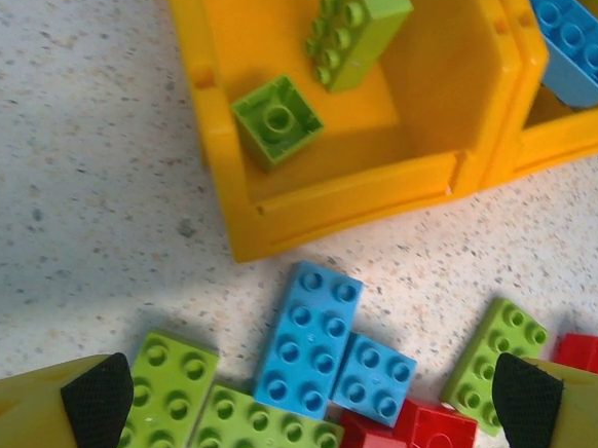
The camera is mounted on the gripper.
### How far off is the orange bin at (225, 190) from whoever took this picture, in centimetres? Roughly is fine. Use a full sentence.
From the viewpoint of this photo, the orange bin at (225, 190) is 14 cm away.

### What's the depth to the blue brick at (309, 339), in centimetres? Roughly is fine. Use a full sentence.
Relative to the camera, the blue brick at (309, 339) sits at a depth of 17 cm.

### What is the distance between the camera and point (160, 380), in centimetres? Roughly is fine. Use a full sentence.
Point (160, 380) sits 16 cm from the camera.

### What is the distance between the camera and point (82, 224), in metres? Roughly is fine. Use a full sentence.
The depth of point (82, 224) is 0.18 m.

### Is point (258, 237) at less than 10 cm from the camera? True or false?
False.

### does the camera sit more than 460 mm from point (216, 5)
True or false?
False.

